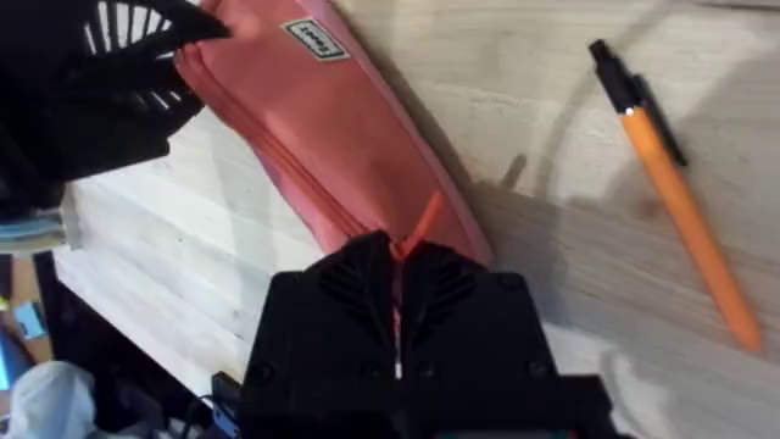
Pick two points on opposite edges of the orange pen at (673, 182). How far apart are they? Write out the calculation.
Real size ≈ 14.7 cm
Edge pixels: (602, 40), (757, 349)
Size in pixels = √((757 - 602)² + (349 - 40)²) = 346 px
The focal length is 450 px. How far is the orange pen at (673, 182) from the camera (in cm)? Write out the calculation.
Depth = focal length × real size / size in pixels = 450 × 14.7 / 346 = 19.1 cm
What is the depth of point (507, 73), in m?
0.224
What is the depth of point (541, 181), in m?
0.228
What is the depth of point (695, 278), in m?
0.199
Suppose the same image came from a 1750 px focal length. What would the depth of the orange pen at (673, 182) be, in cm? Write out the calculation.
Depth = focal length × real size / size in pixels = 1750 × 14.7 / 346 = 74.3 cm
